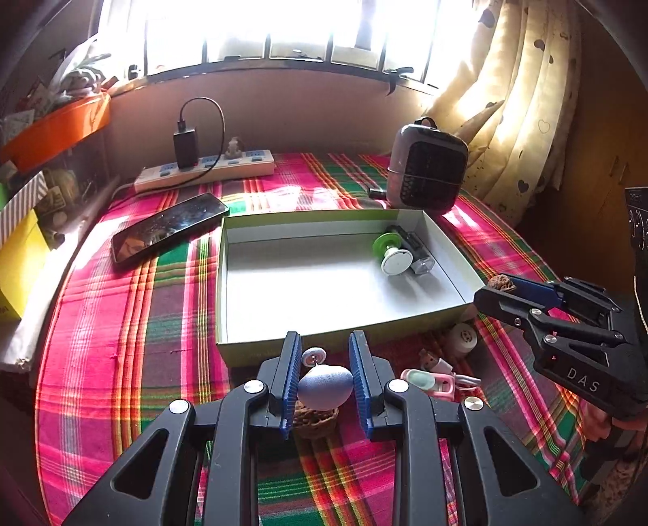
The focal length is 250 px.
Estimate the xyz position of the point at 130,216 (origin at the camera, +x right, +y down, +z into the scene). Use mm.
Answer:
(-296, -89, 290)

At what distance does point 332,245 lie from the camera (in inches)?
10.81

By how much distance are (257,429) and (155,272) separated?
0.229m

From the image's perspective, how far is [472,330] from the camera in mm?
191

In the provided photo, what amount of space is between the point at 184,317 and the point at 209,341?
0.037m

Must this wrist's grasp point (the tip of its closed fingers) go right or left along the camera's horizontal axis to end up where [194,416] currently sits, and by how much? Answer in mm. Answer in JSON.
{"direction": "left", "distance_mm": 41}

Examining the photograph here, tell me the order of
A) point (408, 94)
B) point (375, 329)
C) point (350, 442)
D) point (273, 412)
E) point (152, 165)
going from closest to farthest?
point (273, 412) → point (350, 442) → point (375, 329) → point (152, 165) → point (408, 94)

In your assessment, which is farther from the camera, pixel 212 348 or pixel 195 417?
pixel 212 348

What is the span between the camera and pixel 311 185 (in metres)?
0.388

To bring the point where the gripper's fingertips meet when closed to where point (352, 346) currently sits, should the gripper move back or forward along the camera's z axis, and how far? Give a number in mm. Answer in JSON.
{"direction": "back", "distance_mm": 23}

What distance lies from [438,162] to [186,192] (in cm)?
38.3

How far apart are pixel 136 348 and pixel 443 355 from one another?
0.265 m

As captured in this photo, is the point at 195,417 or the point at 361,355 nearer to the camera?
the point at 195,417

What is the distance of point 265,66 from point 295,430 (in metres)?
0.611

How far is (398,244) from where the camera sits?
253mm

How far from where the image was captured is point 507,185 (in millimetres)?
700

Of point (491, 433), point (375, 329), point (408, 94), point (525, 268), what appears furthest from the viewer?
point (408, 94)

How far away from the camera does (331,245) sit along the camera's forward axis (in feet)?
0.900

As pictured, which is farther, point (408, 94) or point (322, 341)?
point (408, 94)

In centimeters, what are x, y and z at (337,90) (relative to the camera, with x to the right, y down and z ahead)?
(3.3, -42.8, 46.2)

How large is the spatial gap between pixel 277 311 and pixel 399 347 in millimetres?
108

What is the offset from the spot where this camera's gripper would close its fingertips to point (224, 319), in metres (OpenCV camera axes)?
(-0.079, 0.001, 0.055)

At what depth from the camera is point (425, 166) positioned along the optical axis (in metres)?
0.299

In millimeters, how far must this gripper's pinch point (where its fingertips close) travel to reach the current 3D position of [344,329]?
33

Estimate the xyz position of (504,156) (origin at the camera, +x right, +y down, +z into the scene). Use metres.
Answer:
(0.578, -0.378, 0.577)

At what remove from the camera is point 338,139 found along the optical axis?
1.792ft

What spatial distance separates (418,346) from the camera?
0.649 feet
